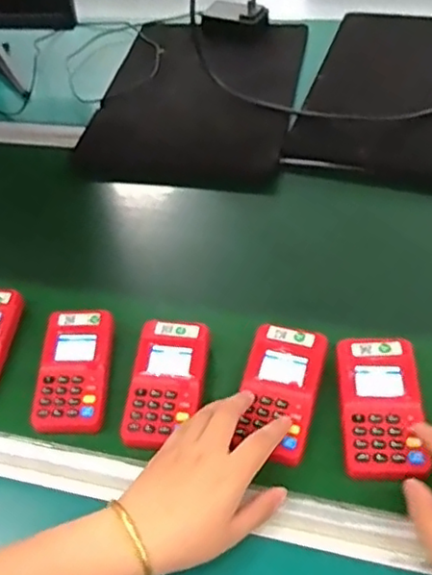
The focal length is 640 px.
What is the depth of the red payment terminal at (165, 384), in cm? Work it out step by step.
Edges: (180, 321), (153, 450)
Physical size ≈ 11.6 cm
Size in pixels = √((180 − 153)² + (450 − 321)²) = 132 px
Distance = focal length × physical size / size in pixels = 640 × 11.6 / 132 = 56.2 cm
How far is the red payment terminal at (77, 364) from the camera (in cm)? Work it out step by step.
Edges: (81, 310), (65, 434)
Physical size ≈ 11.4 cm
Size in pixels = √((81 − 65)² + (434 − 310)²) = 125 px
Distance = focal length × physical size / size in pixels = 640 × 11.4 / 125 = 58.4 cm
